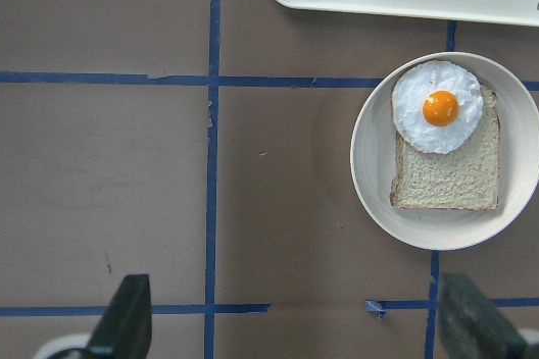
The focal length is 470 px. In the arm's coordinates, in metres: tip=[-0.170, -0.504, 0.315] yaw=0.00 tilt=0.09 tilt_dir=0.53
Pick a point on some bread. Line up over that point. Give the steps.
Bread: pixel (458, 180)
Going straight down, the gripper lands at: (243, 152)
Error right in the picture ≈ 0.216 m
Error up in the picture ≈ -0.033 m
Picture right, in the arm's axes = (cos(yaw), sin(yaw)) = (cos(0.00), sin(0.00)) = (1.000, 0.000)
Picture up, in the arm's axes = (-sin(yaw), cos(yaw)) = (0.000, 1.000)
Move = error right * picture right + error up * picture up = 0.216 * (1.000, 0.000) + (-0.033) * (0.000, 1.000) = (0.216, -0.033) m
Goal = tip + move = (-0.170, -0.504) + (0.216, -0.033) = (0.046, -0.537) m
Distance to move = sqrt(0.216^2 + (-0.033)^2) = 0.219 m
Lined up before the move (within 0.02 m)? 0.219 >= 0.02, so no
